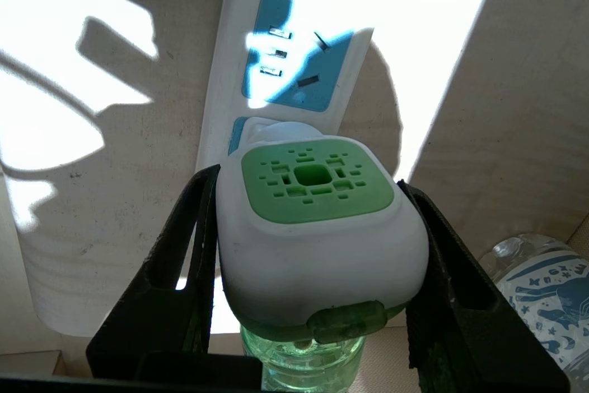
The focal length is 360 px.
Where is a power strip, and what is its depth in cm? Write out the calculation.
Position in the image: (293, 42)
Endpoints: (210, 76), (349, 97)
Span in pixels = √((349 - 210)² + (97 - 76)²) = 141 px
Physical span ≈ 6.4 cm
Distance from the camera = focal length × physical span / span in pixels = 360 × 6.4 / 141 = 16.3 cm
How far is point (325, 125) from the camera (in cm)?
17.5
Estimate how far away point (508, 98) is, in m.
0.19
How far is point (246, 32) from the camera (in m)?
0.15
